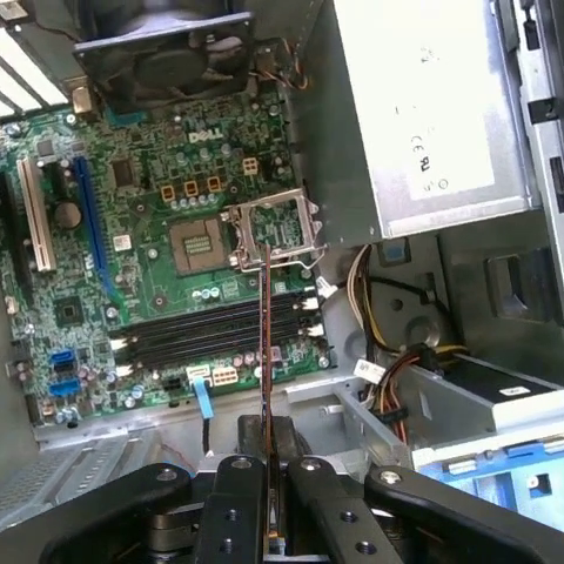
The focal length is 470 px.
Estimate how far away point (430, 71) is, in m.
0.226
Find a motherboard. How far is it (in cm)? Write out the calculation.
Position in the image: (132, 220)
Edges: (1, 278), (316, 229)
Size in pixels = sqrt((316 - 1)**2 + (278 - 229)**2) = 319 px
Actual size ~ 24.7 cm
Depth = focal length * actual size / size in pixels = 470 * 24.7 / 319 = 36.4 cm
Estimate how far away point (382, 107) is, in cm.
22.6
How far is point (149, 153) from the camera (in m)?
0.364
